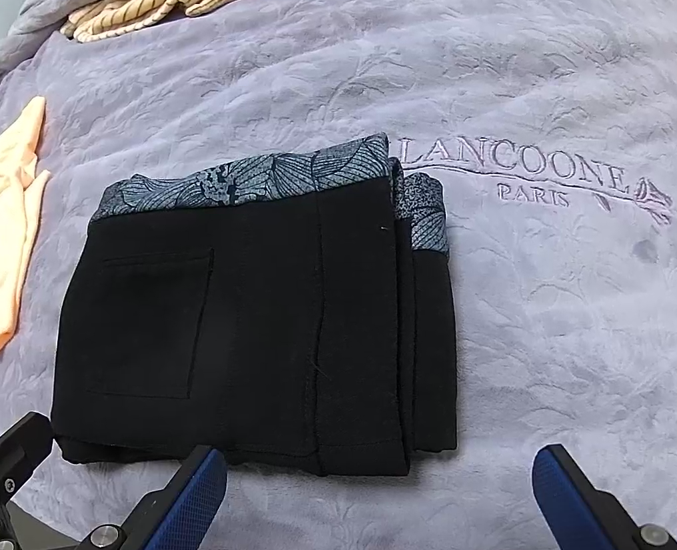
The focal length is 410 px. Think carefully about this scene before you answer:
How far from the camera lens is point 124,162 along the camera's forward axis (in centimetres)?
38.0

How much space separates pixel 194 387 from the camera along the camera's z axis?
0.227 metres

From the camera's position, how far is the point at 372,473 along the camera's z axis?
0.184 m

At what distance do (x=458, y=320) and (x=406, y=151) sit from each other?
0.141 meters

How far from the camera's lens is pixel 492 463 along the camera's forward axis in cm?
21.5

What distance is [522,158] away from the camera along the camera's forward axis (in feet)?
0.964

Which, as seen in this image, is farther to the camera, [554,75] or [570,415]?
[554,75]

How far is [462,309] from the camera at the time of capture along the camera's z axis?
10.16 inches

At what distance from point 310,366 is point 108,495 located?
0.713 feet

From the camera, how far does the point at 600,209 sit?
0.891ft

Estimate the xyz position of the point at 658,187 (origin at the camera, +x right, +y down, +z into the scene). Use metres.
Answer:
(0.275, -0.089, 0.272)

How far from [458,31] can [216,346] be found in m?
0.360

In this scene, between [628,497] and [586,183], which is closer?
[628,497]

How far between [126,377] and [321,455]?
0.475 feet

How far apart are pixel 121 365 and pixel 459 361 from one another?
22.3 cm

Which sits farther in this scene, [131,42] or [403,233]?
[131,42]

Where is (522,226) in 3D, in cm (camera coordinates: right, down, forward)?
(13.3, -3.8, 27.5)

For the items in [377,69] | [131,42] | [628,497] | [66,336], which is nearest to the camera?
[628,497]

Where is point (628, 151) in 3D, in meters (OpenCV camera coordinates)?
(0.250, -0.120, 0.283)

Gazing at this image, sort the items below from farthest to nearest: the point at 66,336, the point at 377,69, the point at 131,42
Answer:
the point at 131,42
the point at 377,69
the point at 66,336

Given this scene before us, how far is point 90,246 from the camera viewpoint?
0.899 ft

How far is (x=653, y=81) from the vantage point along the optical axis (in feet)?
0.940

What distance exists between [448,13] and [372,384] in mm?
383
